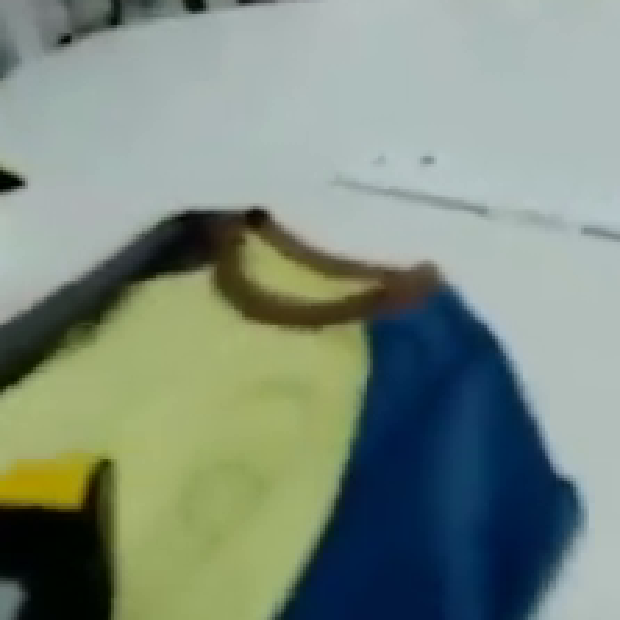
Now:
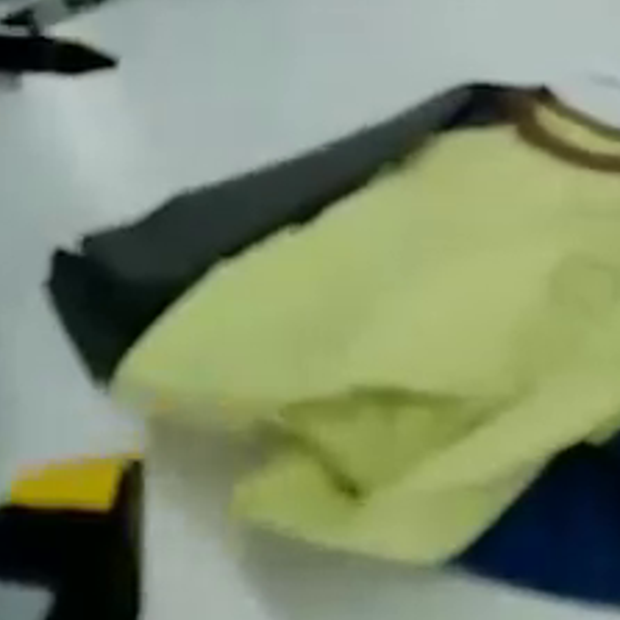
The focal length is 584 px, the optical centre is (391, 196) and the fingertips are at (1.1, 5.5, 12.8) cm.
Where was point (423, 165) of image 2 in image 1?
[107, 330]
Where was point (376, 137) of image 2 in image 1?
[73, 295]
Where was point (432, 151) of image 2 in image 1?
[122, 309]
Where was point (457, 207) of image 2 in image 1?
[116, 389]
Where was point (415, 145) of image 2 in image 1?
[111, 301]
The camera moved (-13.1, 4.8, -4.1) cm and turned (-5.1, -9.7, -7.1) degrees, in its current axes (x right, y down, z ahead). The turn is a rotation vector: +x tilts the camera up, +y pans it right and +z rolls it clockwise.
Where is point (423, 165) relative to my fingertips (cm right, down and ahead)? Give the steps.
In image 1: (107, 330)
Lens distortion: too large to triangulate
Depth by eye ≈ 36.0 cm
Right of the camera = (x − centre x) × depth ÷ focal length = (423 − 391) × 36.0 ÷ 584 = 2.0 cm
Down from the camera = (y − centre y) × depth ÷ focal length = (165 − 196) × 36.0 ÷ 584 = -1.9 cm
Offset = (right, down, depth) − fingertips = (2.0, -1.9, 36.0) − (1.1, 5.5, 12.8) = (0.9, -7.4, 23.2) cm
Would closing now pinch that exact spot? no
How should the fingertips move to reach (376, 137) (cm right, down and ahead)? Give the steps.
In image 1: (73, 295)
Lens distortion: too large to triangulate
Depth by eye ≈ 37.9 cm
Right of the camera = (x − centre x) × depth ÷ focal length = (376 − 391) × 37.9 ÷ 584 = -1.0 cm
Down from the camera = (y − centre y) × depth ÷ focal length = (137 − 196) × 37.9 ÷ 584 = -3.8 cm
Offset = (right, down, depth) − fingertips = (-1.0, -3.8, 37.9) − (1.1, 5.5, 12.8) = (-2.1, -9.3, 25.1) cm
Would closing now pinch that exact spot? no
